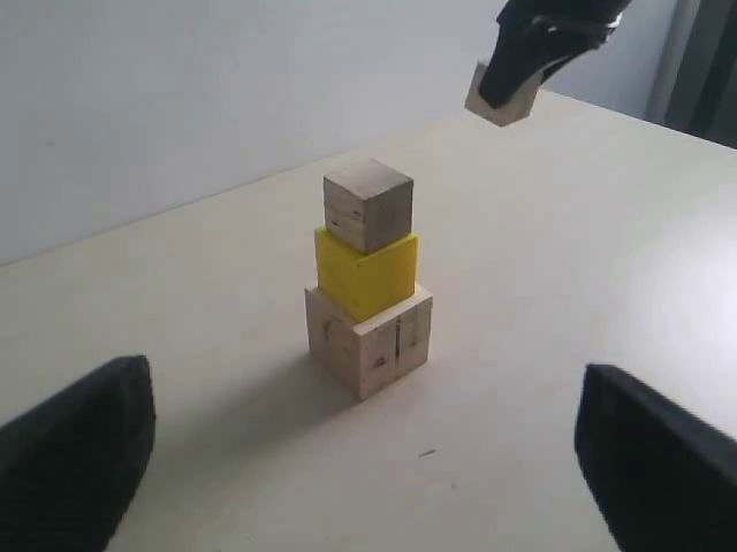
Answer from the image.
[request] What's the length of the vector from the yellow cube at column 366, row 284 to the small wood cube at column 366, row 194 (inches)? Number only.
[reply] 2.9
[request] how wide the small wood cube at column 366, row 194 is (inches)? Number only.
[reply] 2.6
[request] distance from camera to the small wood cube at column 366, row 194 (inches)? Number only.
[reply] 15.9
